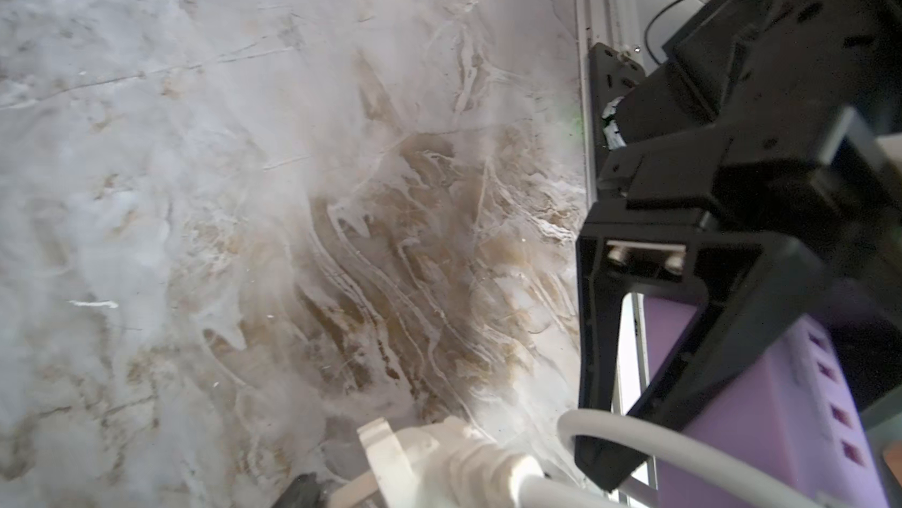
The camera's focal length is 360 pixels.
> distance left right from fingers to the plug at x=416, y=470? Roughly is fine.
2 mm left.
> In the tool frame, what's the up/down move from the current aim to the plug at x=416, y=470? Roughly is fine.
4 mm up.
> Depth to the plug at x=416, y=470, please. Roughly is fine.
About 96 mm.
